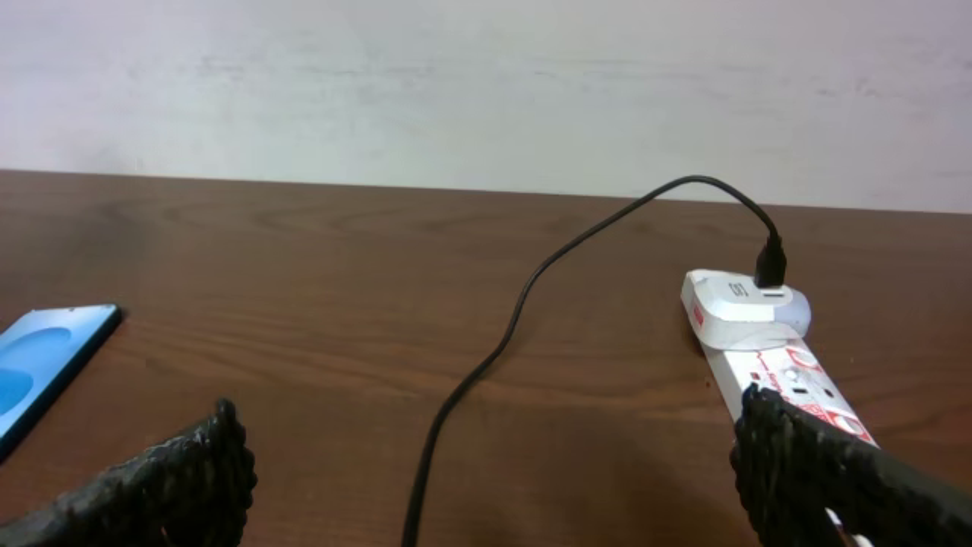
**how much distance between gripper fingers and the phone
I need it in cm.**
41.6 cm

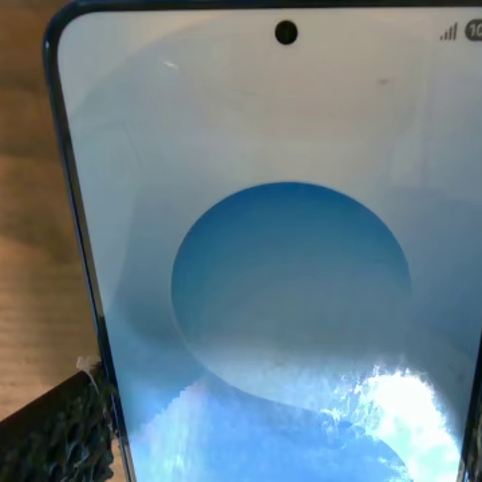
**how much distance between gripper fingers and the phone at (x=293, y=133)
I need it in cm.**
5.7 cm

